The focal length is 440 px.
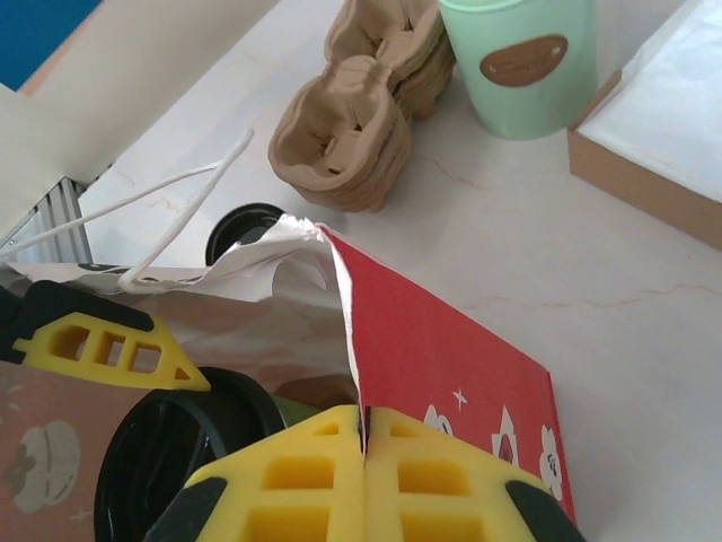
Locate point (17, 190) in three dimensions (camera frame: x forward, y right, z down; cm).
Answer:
(71.5, -55.7, -13.2)

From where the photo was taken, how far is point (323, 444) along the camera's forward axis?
0.242ft

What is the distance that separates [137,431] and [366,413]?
12.4 centimetres

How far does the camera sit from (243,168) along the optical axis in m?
0.540

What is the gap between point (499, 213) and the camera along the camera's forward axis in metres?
0.371

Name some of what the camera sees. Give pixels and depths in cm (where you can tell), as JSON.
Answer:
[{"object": "black disc", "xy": [244, 225], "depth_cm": 41.3}, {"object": "table", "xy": [509, 237], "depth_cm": 35.9}, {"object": "red paper bag", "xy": [451, 349]}, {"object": "mint-green cup", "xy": [525, 55], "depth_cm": 30.4}]

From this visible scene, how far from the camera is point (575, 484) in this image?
0.279 m

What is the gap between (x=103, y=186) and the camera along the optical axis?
2.204 ft

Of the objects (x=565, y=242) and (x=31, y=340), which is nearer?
(x=31, y=340)

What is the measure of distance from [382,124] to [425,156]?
0.092 metres

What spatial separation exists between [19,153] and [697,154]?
84.8cm

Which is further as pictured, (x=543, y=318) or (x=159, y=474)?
(x=543, y=318)

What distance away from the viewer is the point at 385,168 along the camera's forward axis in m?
0.365

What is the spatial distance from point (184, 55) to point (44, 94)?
0.210m

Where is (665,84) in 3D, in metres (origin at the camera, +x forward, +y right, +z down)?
(0.303, 0.212, -0.129)

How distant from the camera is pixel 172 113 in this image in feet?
2.178

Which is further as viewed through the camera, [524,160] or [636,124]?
[524,160]

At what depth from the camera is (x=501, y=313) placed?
0.340 metres
